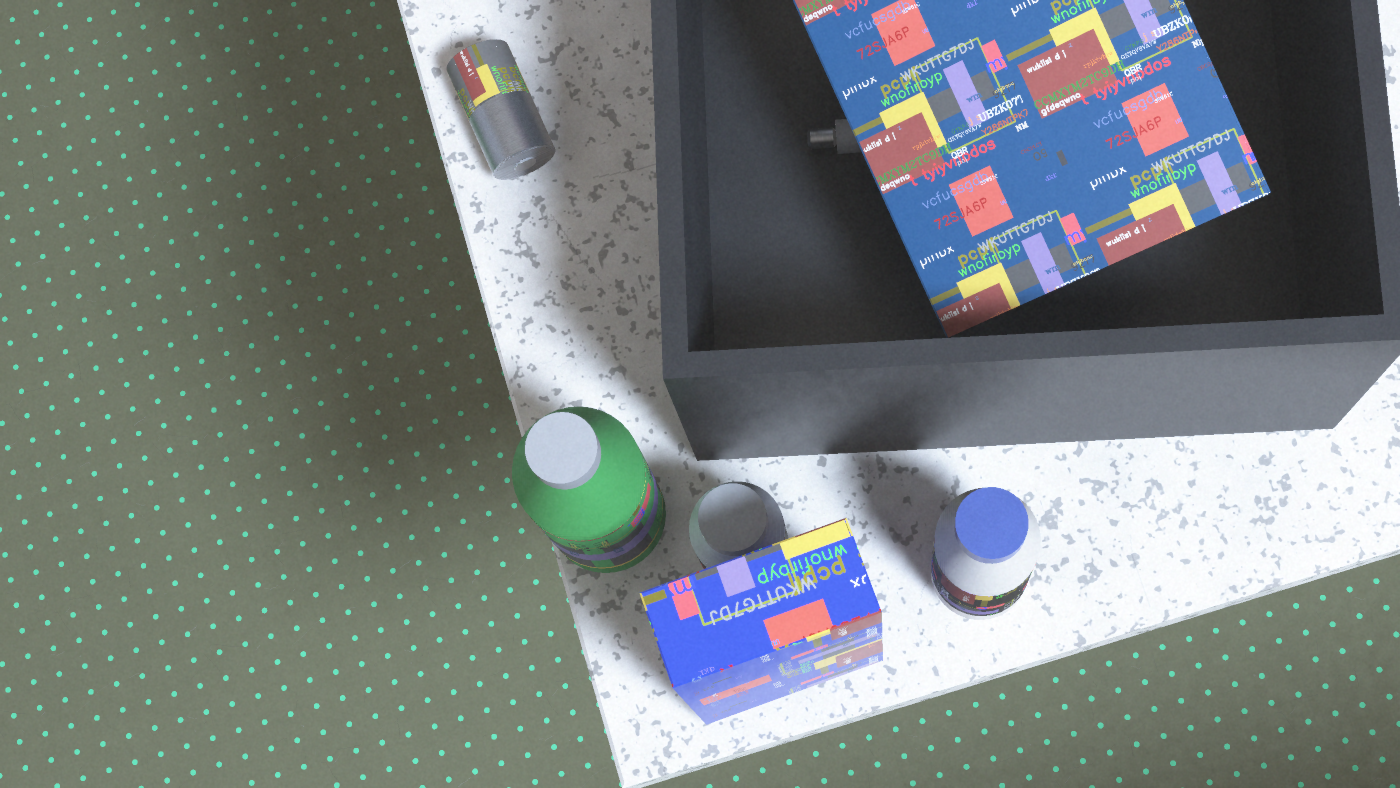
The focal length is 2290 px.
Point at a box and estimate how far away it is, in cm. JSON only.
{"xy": [767, 622], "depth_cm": 90.3}
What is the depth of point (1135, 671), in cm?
177.1
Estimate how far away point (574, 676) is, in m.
1.805
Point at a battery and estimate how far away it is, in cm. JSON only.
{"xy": [500, 109], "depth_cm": 110.9}
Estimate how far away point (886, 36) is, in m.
0.999
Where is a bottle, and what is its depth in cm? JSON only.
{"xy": [734, 522], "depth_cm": 99.4}
